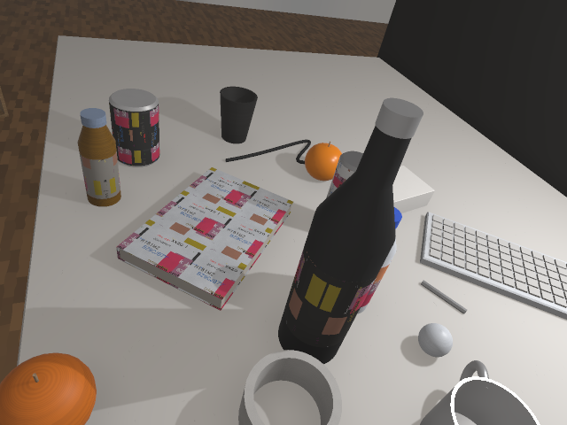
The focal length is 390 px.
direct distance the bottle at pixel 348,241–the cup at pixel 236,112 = 47.3 cm
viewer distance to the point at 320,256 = 34.4 cm
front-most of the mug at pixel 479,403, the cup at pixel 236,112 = the mug
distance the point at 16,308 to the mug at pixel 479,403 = 133.3 cm
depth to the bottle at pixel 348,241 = 32.1 cm
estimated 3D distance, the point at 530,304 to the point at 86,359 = 59.9 cm
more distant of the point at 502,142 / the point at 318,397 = the point at 502,142
